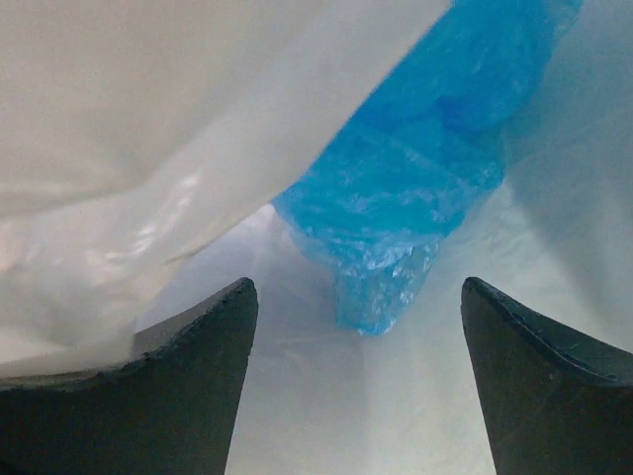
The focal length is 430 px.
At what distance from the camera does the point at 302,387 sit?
8.54 inches

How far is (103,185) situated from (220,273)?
0.065 m

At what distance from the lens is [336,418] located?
0.218 metres

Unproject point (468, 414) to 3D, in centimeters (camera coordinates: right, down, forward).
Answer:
(7.1, 8.2, 19.1)

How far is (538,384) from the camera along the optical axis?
0.082 meters

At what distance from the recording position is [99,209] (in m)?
0.179

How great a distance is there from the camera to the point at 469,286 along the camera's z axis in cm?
13.7

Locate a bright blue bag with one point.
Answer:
[412,188]

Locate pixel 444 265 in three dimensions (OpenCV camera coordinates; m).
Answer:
(0.063, 0.014, 0.204)

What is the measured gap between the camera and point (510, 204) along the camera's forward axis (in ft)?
0.545

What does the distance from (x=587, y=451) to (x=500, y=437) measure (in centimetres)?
4.4

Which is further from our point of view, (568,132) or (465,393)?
(465,393)

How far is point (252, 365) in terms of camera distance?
214 millimetres

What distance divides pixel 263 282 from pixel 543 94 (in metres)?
0.151

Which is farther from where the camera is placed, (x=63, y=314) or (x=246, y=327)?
(x=63, y=314)

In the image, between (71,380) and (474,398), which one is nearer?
(71,380)

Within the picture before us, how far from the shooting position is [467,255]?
0.190 m

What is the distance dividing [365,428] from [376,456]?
1.5cm
